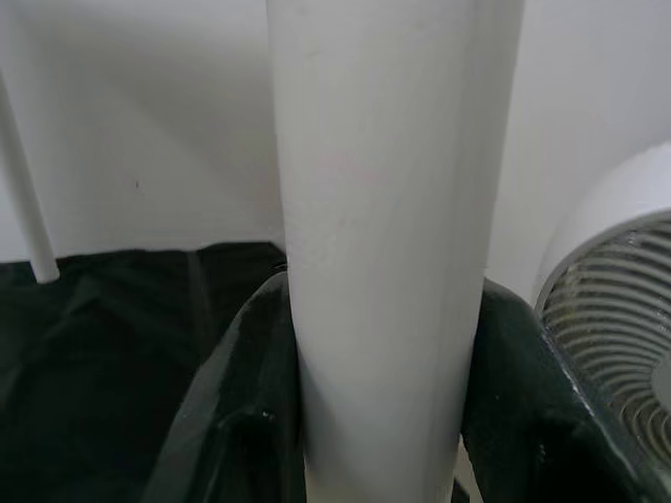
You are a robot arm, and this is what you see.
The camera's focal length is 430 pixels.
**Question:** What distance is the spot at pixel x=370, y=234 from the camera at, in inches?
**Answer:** About 2.3 inches.

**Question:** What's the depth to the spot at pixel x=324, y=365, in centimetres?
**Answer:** 6.7 centimetres from the camera.

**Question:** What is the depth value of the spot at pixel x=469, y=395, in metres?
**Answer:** It's 0.073 metres away.

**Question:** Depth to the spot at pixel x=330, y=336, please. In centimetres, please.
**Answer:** Estimated at 6.4 centimetres.

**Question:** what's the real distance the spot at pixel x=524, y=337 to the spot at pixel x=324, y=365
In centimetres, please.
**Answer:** Just about 3.1 centimetres.

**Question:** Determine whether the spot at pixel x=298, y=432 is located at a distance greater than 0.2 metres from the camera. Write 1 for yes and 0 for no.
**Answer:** 0

